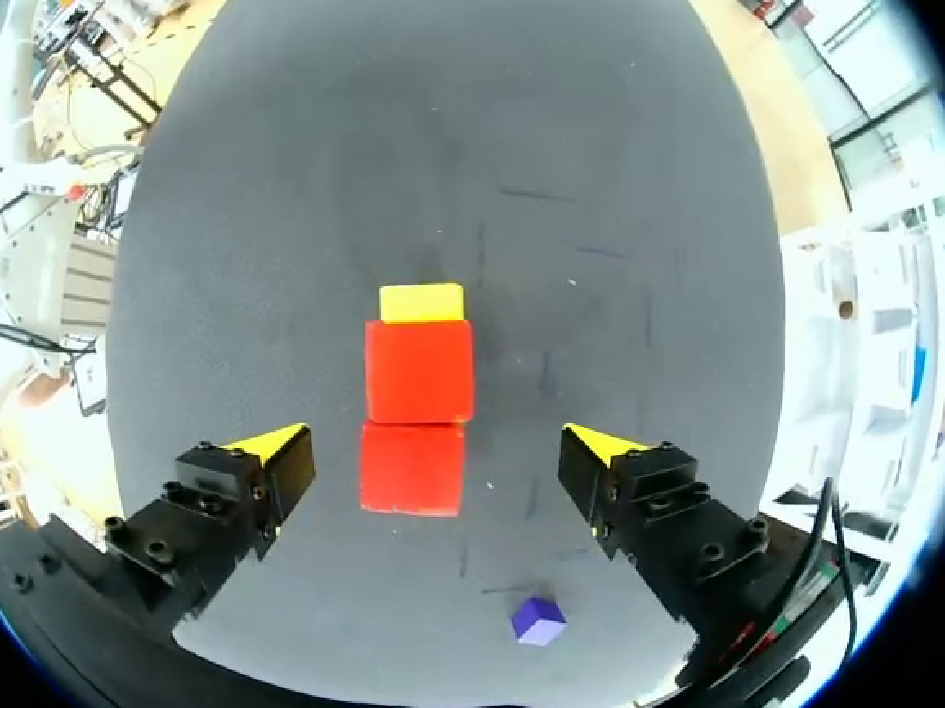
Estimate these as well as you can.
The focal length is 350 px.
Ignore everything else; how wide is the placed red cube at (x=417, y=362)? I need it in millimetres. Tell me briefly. Around 31 millimeters across.
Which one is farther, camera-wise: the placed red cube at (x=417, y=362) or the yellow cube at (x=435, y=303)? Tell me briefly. My answer is the yellow cube.
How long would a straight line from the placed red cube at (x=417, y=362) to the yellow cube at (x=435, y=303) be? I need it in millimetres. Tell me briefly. I'd say 36 millimeters.
